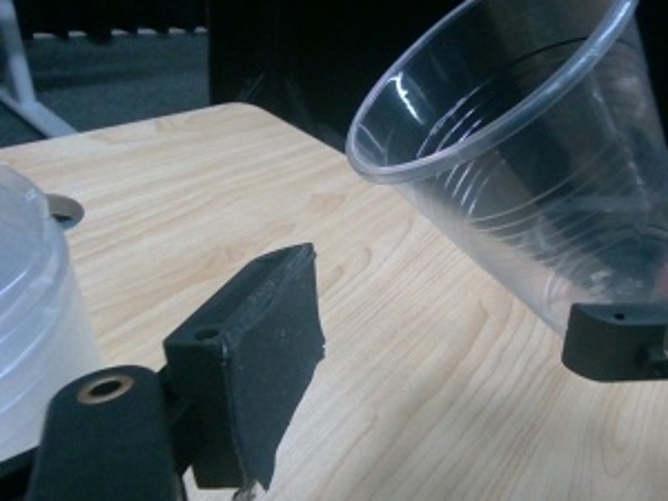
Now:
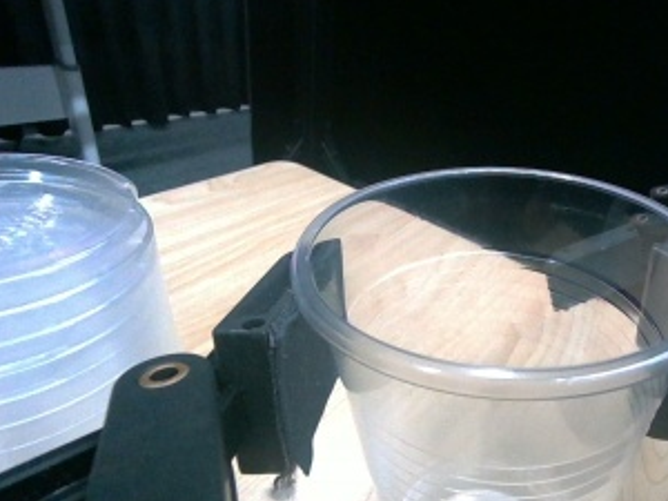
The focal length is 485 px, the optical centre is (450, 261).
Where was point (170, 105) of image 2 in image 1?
[114, 18]
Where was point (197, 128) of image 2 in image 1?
[145, 47]
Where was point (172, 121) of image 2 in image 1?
[117, 36]
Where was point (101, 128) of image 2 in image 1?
[31, 36]
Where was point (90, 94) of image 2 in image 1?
out of view
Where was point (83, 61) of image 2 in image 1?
out of view
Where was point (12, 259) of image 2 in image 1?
out of view
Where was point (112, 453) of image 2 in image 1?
on the gripper
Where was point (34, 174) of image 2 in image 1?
out of view
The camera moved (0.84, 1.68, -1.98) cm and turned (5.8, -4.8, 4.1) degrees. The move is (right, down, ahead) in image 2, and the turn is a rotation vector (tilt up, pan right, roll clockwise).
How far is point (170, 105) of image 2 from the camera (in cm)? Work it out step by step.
In image 1: (114, 18)
Lens distortion: small
With the camera's turn undone = (114, 18) rotated by (-5.8, 4.8, -4.1) degrees = (170, 108)
Parallax in y = 108 - 105 = 3 px, too small to triangulate
Depth by eye ≈ 213.5 cm
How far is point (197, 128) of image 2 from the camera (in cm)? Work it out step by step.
In image 1: (145, 47)
Lens distortion: small
With the camera's turn undone = (145, 47) rotated by (-5.8, 4.8, -4.1) degrees = (197, 131)
Parallax in y = 131 - 128 = 3 px, too small to triangulate
Depth by eye ≈ 220.8 cm
